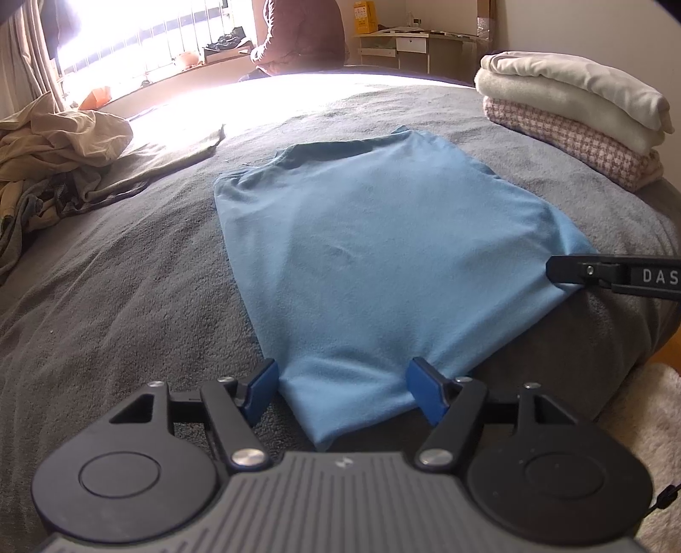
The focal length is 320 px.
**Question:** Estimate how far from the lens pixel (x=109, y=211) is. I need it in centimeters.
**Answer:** I'd say 35.8 centimeters.

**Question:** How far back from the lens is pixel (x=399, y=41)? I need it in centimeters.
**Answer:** Close to 153.8 centimeters.

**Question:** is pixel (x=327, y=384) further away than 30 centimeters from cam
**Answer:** nope

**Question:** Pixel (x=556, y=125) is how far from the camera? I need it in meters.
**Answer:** The depth is 0.332 meters.

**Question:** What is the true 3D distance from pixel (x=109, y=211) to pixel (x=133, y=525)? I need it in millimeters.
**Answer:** I'd say 471 millimeters.

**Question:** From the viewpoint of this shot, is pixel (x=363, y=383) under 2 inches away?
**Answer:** nope

